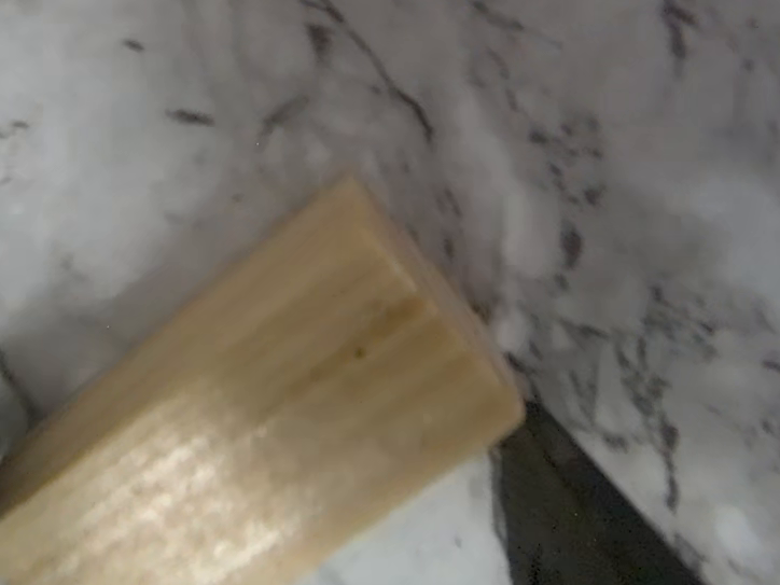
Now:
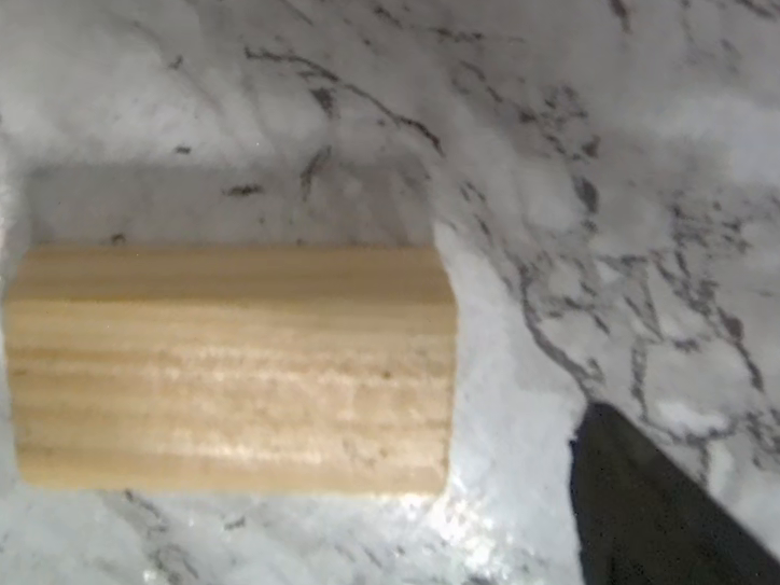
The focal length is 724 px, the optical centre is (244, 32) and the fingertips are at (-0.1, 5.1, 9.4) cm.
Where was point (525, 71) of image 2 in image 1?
[552, 83]
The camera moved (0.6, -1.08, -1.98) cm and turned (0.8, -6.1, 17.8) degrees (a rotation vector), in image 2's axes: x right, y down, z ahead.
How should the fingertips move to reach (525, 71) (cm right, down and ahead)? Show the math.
Match in image 1: (552, 83)
Lens distortion: small
Without the rotation = (552, 83) rotated by (-0.8, 6.1, -17.8) degrees = (649, -18)
Shift in x = 649 − 525 = 124 px
Pixels from centre = 649 − 244 = 405 px
Depth = (focal length × move right − pixels from centre × move ahead) ÷ shift = (724 × 0.6 − 405 × (-1.98)) ÷ 124 = (434.4 − (-801.9)) ÷ 124 = 1236.3 ÷ 124 = 10.0 cm
Right of the camera = (x − centre x) × depth ÷ focal length = (525 − 244) × 10.0 ÷ 724 = 3.9 cm
Down from the camera = (y − centre y) × depth ÷ focal length = (71 − 32) × 10.0 ÷ 724 = 0.5 cm
From the fingertips = (right, down, depth) − fingertips = (3.9, 0.5, 10.0) − (-0.1, 5.1, 9.4) = (4.0, -4.6, 0.6) cm
Is that point where the fingertips would close? no
